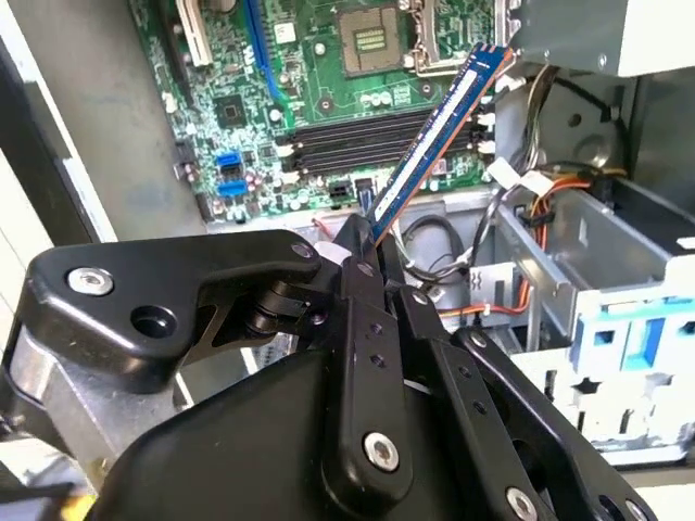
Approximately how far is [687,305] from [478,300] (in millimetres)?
144

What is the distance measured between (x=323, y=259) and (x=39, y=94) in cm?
14.7

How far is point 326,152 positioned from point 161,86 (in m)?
0.130

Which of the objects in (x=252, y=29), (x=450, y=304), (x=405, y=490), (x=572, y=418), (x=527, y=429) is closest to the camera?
(x=405, y=490)

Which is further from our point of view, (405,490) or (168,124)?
(168,124)

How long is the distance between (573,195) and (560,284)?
10.4cm

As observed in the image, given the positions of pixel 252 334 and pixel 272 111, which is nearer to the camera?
pixel 252 334

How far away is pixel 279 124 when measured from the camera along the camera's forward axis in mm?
325

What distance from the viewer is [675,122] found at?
28.2 cm

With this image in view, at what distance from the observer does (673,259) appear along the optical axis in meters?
0.217

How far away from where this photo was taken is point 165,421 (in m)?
0.062

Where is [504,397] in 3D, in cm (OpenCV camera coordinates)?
(3.8, 3.3, 10.2)

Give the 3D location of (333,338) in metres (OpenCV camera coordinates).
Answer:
(-0.003, 0.017, 0.093)

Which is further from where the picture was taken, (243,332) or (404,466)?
(243,332)

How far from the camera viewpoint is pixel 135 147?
28.0cm

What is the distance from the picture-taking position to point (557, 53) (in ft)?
0.749

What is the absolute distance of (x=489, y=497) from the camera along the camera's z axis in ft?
0.210

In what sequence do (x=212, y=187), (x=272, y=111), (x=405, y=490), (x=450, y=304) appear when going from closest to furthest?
(x=405, y=490), (x=272, y=111), (x=212, y=187), (x=450, y=304)

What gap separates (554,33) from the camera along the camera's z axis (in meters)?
0.227

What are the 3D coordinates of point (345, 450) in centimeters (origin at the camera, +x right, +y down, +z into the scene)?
(0.0, 2.8, 6.2)

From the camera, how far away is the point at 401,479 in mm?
62

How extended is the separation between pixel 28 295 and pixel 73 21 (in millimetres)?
239

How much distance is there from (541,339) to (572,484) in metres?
0.228
